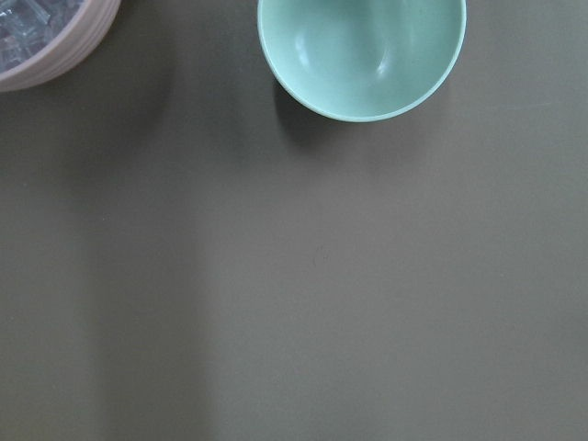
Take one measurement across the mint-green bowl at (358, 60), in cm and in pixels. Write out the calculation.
True size: about 12.3 cm
Edges: (267, 60), (455, 60)
Apparent size = 455 - 267 = 188 px
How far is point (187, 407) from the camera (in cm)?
35.0
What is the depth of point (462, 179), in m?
0.342
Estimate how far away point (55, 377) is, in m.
0.345
